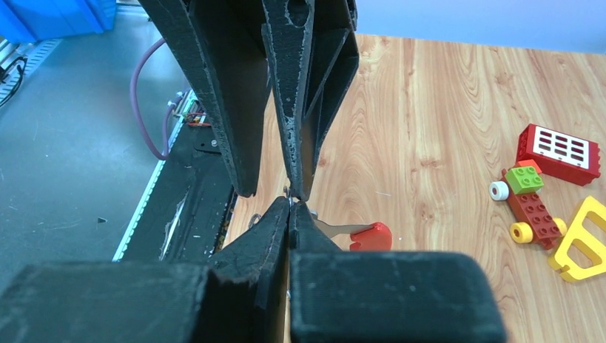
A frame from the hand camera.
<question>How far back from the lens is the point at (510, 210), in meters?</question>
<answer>Roughly 0.453 m</answer>
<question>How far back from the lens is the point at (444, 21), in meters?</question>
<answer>Roughly 0.673 m</answer>
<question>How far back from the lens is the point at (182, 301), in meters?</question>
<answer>Roughly 0.032 m</answer>
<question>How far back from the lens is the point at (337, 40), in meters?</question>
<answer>Roughly 0.141 m</answer>
